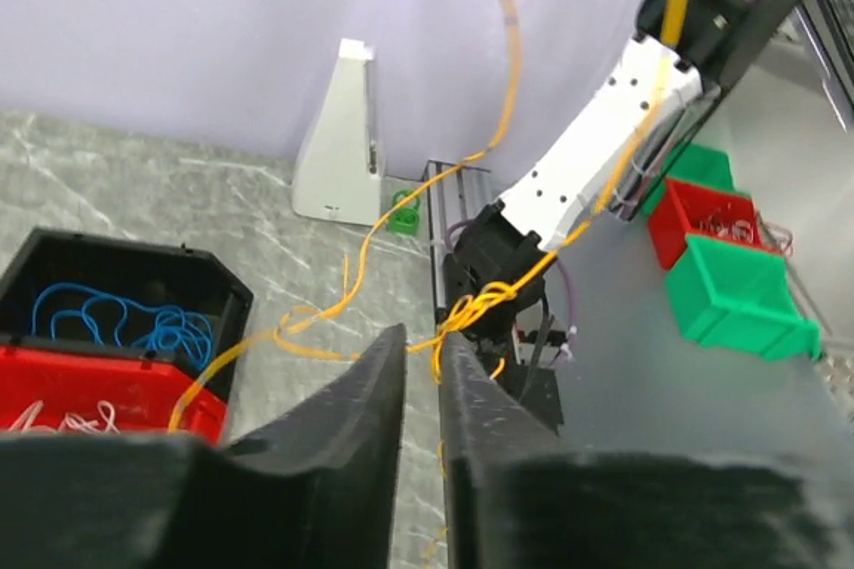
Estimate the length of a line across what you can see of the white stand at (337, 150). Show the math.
Real size ~ 20.2 cm
Endpoints: (335, 220), (342, 41)
Size in pixels = sqrt((342 - 335)**2 + (220 - 41)**2) = 179 px
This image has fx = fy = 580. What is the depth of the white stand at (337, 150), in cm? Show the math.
Depth = focal length * real size / size in pixels = 580 * 20.2 / 179 = 65.5 cm
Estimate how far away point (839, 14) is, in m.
0.569
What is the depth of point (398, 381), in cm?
12.5
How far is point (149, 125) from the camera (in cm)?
75.0
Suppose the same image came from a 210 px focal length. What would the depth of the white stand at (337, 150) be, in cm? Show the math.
Depth = focal length * real size / size in pixels = 210 * 20.2 / 179 = 23.7 cm
